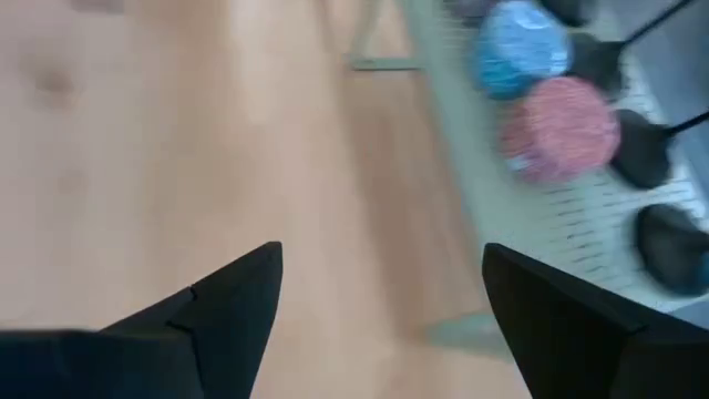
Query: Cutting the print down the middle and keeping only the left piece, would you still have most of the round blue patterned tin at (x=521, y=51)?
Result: No
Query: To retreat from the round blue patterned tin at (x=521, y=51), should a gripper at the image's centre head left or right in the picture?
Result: Left
